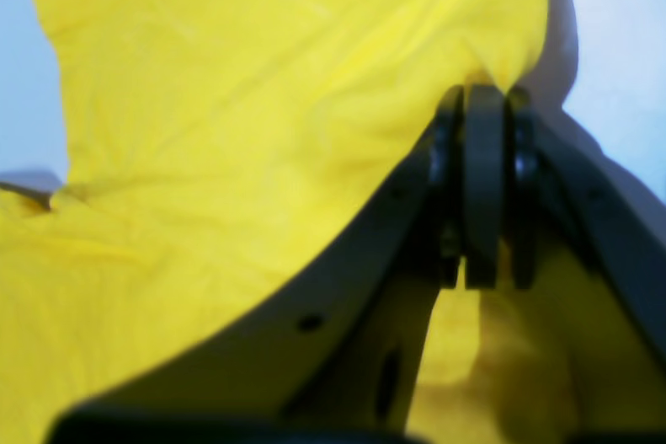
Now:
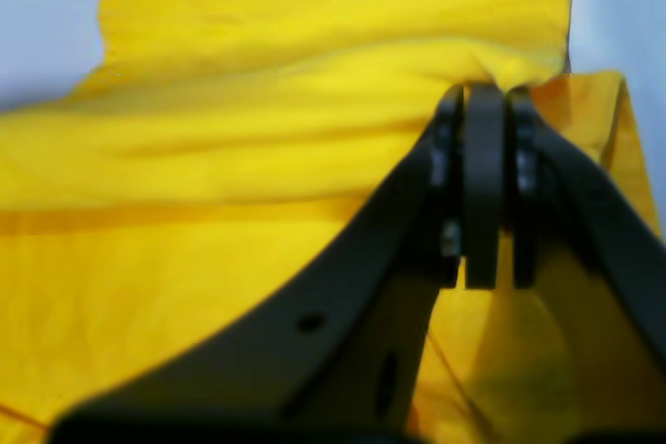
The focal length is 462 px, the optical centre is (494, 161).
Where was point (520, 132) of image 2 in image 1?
on the gripper
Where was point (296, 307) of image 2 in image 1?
on the gripper
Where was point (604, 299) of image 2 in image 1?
on the gripper
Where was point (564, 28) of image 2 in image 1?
out of view
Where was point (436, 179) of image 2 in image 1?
on the gripper
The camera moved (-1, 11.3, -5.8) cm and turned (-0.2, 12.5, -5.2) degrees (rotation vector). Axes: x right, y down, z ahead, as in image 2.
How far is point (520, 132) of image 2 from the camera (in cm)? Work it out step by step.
Match in image 1: it moves with the camera, so can't triangulate
Depth: about 9.7 cm
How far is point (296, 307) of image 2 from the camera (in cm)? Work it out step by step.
Match in image 1: it moves with the camera, so can't triangulate
Depth: about 6.1 cm
